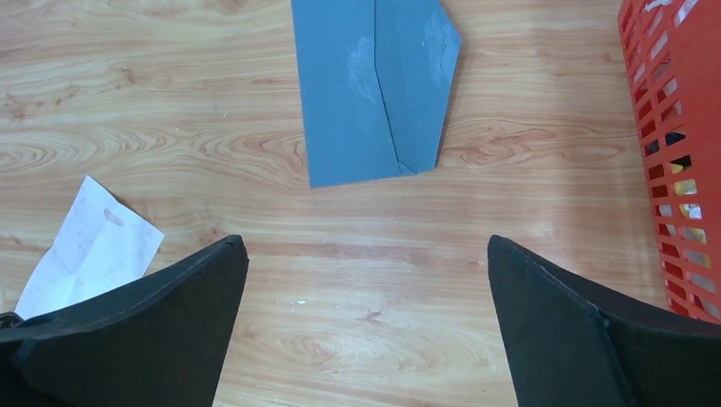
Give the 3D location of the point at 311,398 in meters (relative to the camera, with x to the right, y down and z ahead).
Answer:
(-0.049, 0.199, 0.417)

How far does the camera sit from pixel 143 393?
0.276 feet

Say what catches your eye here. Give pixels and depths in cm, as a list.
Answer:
- envelope (371, 77): 40.1 cm

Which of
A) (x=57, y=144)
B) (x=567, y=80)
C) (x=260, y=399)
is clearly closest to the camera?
(x=567, y=80)

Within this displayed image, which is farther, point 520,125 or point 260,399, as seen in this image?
point 260,399

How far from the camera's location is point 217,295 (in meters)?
0.124

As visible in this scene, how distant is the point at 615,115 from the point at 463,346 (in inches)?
9.54

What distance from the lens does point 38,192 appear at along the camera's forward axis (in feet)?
1.732

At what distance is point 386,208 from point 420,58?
14.7 centimetres

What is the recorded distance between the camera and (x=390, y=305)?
15.54 inches

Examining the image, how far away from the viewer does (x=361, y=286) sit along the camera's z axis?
403 mm

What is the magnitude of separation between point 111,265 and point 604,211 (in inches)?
20.77

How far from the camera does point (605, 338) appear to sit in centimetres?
7.5

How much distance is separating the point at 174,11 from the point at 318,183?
27.2cm

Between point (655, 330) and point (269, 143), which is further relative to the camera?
point (269, 143)

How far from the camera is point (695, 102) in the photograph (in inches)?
8.58

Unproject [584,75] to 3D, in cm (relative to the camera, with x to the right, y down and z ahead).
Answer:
(19.4, -11.1, 34.8)

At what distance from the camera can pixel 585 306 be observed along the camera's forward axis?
0.083m
